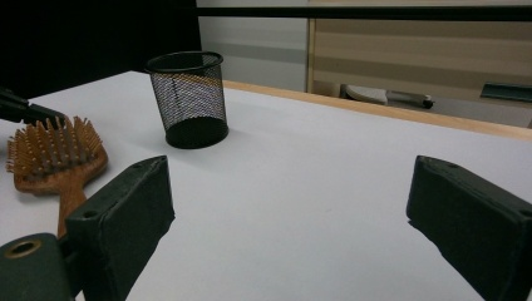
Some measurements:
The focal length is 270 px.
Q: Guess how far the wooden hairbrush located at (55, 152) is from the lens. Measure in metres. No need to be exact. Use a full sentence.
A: Relative to the camera, the wooden hairbrush located at (55, 152) sits at a depth of 0.29 m.
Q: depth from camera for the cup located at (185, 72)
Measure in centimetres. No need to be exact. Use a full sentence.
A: The range from the camera to the cup located at (185, 72) is 28 cm.
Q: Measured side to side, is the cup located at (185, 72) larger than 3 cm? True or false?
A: true
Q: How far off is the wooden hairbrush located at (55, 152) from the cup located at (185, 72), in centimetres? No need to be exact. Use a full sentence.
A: The actual distance between the cup located at (185, 72) and the wooden hairbrush located at (55, 152) is close to 16 cm.
